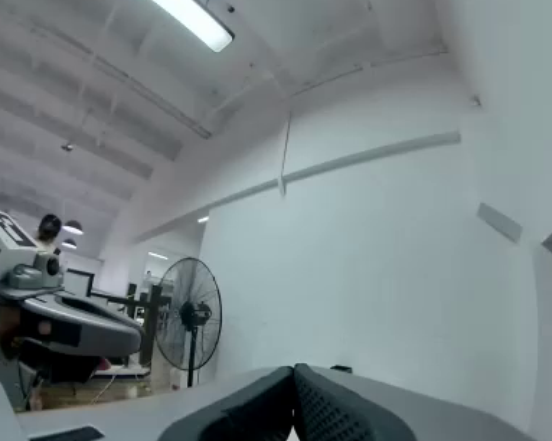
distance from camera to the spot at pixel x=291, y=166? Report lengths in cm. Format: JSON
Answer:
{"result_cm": 181.1}
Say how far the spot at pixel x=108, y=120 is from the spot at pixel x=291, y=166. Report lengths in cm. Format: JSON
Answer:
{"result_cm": 332.7}
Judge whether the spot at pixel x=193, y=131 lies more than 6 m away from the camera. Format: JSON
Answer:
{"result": false}
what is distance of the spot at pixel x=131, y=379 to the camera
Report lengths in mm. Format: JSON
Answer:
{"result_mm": 2187}
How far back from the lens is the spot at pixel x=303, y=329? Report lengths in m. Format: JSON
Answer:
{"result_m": 1.216}
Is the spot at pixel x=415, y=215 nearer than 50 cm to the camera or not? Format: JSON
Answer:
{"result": false}
